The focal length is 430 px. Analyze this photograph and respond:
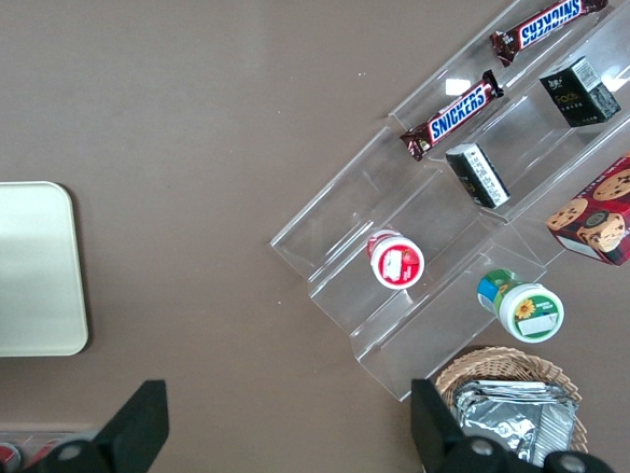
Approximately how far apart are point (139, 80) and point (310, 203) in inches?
10.93

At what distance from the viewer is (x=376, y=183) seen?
1.924 feet

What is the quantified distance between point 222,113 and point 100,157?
0.584ft

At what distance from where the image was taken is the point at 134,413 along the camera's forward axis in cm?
11.8

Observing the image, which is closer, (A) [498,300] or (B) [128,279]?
(A) [498,300]

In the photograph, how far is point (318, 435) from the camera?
651 mm

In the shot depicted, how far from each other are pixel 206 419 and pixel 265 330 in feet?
0.552

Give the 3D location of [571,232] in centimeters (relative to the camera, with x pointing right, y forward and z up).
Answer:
(22.5, 37.6, 0.4)

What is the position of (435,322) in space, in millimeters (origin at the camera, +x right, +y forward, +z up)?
(148, 524, -106)

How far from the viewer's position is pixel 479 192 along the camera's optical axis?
1.433ft

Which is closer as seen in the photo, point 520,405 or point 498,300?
point 498,300

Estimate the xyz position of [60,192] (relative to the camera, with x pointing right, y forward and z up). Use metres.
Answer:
(-0.348, 0.592, 0.061)

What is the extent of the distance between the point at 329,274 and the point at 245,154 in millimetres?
199

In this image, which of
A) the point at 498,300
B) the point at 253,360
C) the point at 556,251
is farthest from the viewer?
the point at 253,360

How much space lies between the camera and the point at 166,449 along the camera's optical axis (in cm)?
68.2

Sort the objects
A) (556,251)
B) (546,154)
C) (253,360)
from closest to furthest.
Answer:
(556,251) → (546,154) → (253,360)

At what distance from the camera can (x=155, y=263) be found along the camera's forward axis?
611 mm

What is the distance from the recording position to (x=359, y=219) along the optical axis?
0.594 metres

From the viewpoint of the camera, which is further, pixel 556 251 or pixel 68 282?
pixel 68 282

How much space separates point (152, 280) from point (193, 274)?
0.197ft

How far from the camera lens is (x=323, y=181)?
23.08 inches

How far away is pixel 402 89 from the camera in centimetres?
56.6

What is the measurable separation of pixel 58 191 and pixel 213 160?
21.7cm
